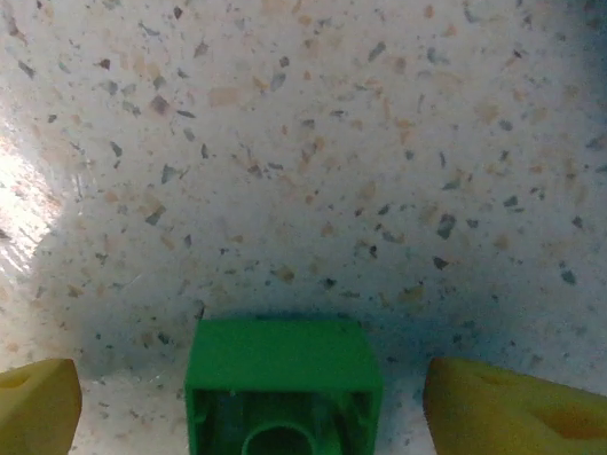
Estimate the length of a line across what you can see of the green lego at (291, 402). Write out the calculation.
Real size: about 3.3 cm
Endpoints: (187, 402), (380, 402)
Apparent size = 380 - 187 = 193 px
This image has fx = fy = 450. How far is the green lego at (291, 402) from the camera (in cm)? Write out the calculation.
Distance = focal length * real size / apparent size = 450 * 3.3 / 193 = 7.7 cm
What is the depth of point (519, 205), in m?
0.084
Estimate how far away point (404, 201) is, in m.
0.085
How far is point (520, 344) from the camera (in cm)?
9.4
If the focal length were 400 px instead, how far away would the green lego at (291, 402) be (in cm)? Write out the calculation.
Distance = focal length * real size / apparent size = 400 * 3.3 / 193 = 6.8 cm
